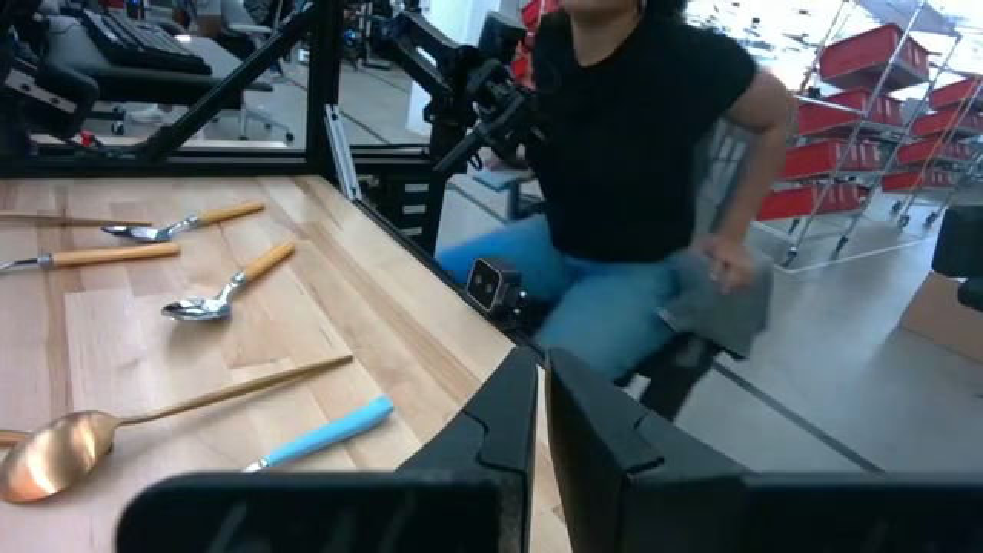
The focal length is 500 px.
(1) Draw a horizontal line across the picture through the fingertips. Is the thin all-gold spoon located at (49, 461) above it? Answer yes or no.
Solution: No
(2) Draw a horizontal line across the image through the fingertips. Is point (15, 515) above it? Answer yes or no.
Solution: No
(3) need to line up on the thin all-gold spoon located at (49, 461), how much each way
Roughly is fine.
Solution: Left: 10 in, down: 5 in
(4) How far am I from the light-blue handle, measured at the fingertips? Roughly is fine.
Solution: 10 in
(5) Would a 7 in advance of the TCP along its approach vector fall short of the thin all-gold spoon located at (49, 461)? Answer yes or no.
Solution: No
